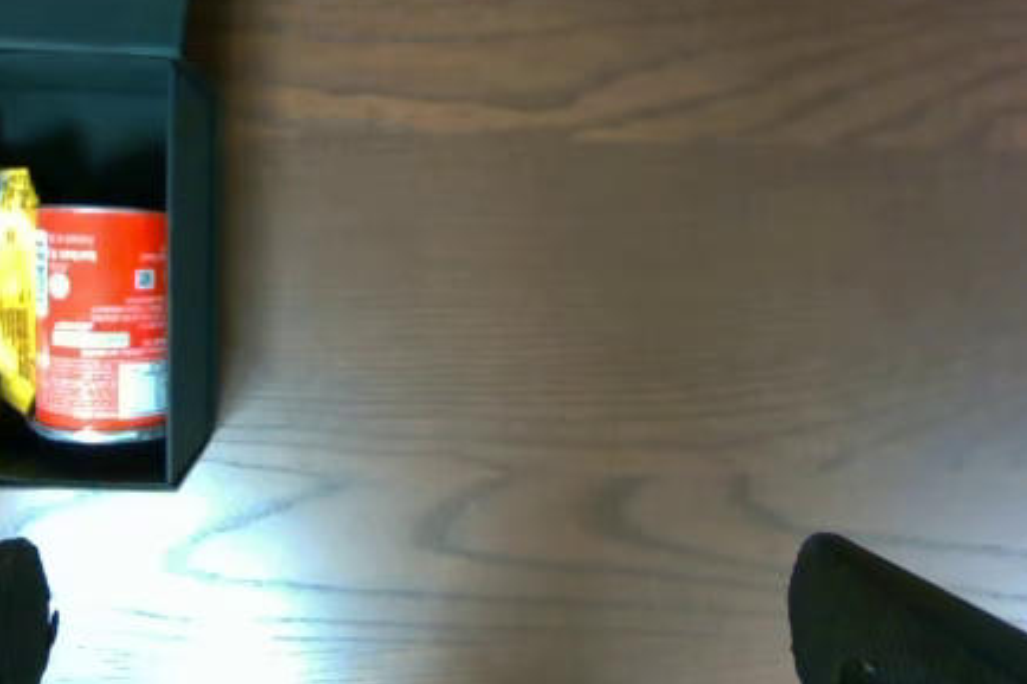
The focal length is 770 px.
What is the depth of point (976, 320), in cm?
42.3
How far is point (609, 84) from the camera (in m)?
0.395
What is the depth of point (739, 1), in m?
0.394
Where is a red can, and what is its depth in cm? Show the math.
Pixel: (100, 244)
Edge pixels: (98, 442), (105, 210)
Span in pixels = √((105 - 98)² + (442 - 210)²) = 232 px
True span ≈ 10.0 cm
Depth = focal length × true span / span in pixels = 770 × 10.0 / 232 = 33.2 cm
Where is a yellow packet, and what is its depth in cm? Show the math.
Pixel: (5, 278)
Edge pixels: (7, 169), (7, 401)
Span in pixels = 401 - 169 = 232 px
True span ≈ 10.9 cm
Depth = focal length × true span / span in pixels = 770 × 10.9 / 232 = 36.2 cm
